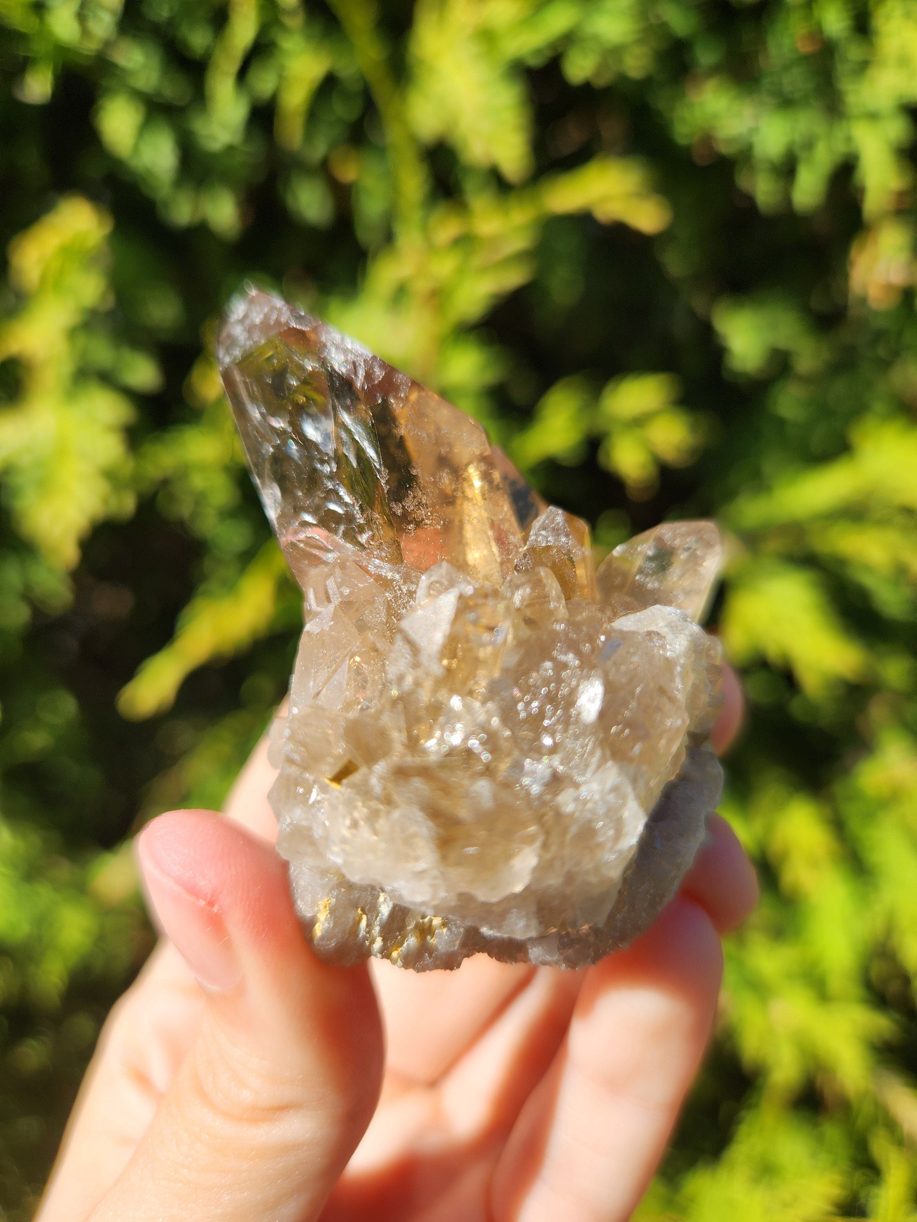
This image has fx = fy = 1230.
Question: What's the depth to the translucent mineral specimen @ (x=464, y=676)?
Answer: 104 millimeters.

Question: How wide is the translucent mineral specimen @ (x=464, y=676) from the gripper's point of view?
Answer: 43 millimeters.

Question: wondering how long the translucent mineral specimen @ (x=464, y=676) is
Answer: 66 millimeters.

